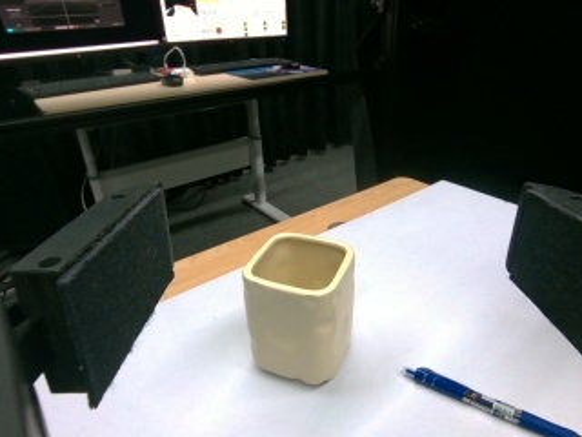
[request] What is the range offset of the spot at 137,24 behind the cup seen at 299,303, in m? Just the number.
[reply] 1.19
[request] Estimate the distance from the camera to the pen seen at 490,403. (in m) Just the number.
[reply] 0.31
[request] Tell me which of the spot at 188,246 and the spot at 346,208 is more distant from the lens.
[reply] spot at 188,246
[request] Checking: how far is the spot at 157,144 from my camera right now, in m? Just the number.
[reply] 2.09
